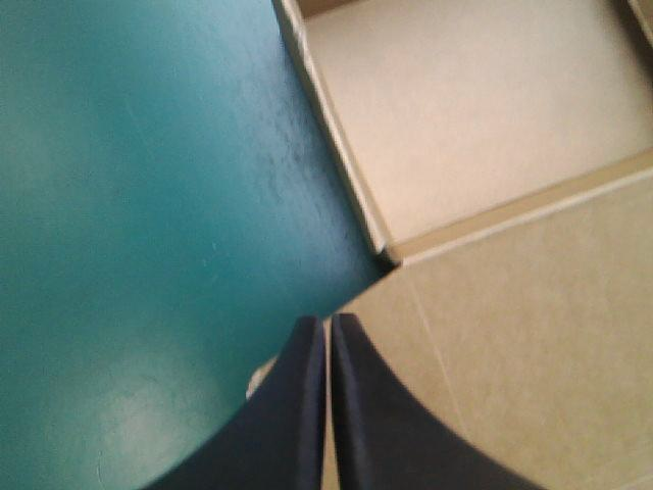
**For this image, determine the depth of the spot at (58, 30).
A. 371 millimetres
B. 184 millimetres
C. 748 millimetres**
A.

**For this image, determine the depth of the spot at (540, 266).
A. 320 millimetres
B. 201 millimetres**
A.

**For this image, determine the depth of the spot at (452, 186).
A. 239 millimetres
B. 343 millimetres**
B.

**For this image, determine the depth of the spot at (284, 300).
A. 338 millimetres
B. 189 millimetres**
A.

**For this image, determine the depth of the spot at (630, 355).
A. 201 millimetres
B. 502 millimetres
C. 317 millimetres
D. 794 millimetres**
C.

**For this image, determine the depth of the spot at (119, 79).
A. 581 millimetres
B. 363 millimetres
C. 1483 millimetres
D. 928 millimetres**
B.

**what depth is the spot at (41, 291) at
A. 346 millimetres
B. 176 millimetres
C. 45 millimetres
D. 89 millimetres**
A.

